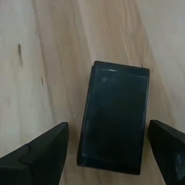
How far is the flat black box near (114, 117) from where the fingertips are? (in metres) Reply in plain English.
Straight-line range from the fingertips to the flat black box near (114, 117): 0.016 metres.
